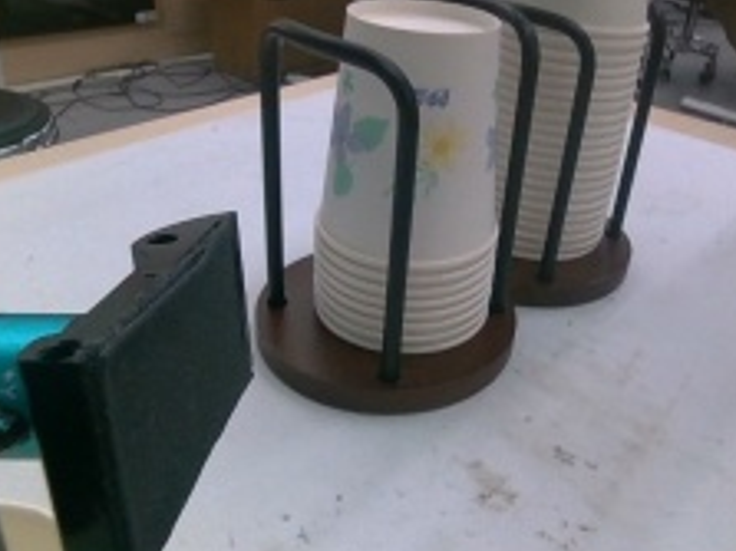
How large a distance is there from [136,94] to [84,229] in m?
2.325

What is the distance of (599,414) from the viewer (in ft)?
0.868

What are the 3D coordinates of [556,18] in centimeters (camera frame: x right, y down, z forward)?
(7.2, -9.9, 26.5)

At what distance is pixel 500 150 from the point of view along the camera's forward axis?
0.944ft

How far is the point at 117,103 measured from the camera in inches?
95.91

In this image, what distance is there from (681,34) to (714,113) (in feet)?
3.061

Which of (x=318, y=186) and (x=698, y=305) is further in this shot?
(x=318, y=186)

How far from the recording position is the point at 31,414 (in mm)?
71

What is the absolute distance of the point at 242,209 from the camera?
1.322 feet

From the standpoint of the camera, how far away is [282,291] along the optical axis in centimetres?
29.6

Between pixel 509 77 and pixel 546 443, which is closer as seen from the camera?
pixel 546 443

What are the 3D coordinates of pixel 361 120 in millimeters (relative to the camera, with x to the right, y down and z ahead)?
(-2, -52, 239)

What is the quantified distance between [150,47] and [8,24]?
0.493 meters

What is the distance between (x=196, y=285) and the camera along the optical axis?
0.089 m

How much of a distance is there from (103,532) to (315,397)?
0.637 ft

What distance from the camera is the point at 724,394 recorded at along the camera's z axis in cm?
27.5

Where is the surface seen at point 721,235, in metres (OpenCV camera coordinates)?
(0.205, -0.023, 0.394)

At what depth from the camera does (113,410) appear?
0.071 meters

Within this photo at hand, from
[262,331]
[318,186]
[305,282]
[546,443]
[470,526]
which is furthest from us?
[318,186]

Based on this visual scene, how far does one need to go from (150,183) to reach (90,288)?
0.365 feet

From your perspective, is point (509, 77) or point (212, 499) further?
point (509, 77)

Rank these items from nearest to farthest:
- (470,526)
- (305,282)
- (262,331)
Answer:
1. (470,526)
2. (262,331)
3. (305,282)

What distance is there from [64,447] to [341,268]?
0.647 ft
